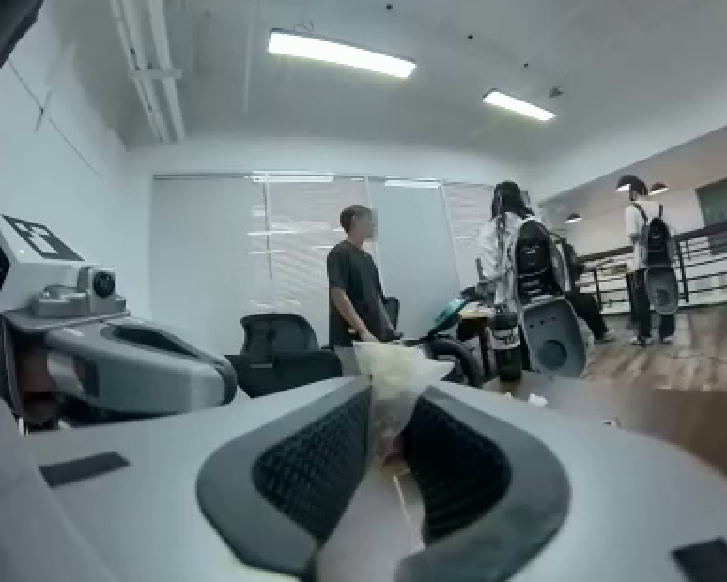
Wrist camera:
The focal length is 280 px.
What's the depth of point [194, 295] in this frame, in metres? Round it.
2.43 metres

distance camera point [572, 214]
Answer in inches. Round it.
180 inches

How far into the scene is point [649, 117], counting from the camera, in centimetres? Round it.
220 centimetres

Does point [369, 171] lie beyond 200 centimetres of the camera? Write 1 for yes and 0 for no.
1

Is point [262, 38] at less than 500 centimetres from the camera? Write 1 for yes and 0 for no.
1

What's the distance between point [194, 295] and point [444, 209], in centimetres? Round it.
294 centimetres

